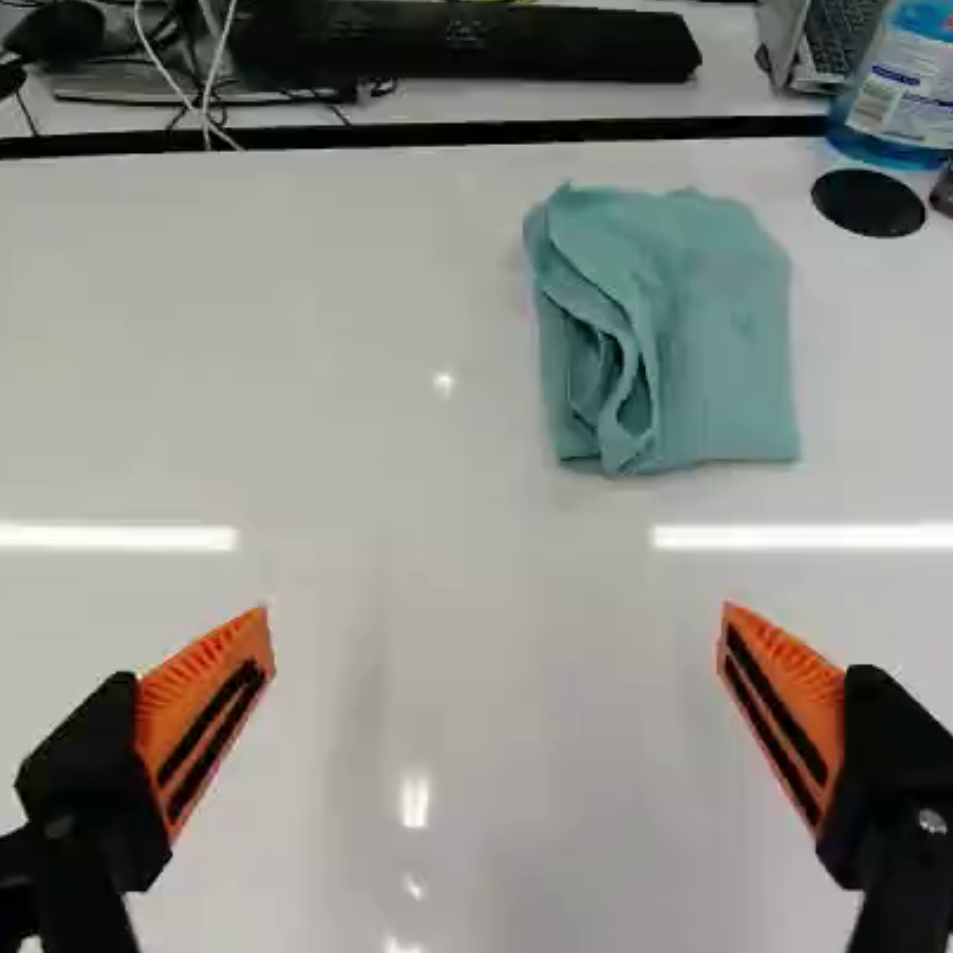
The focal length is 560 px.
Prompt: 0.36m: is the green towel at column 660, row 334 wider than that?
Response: Nope.

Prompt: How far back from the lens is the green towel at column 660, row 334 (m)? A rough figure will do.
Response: That's 0.36m.

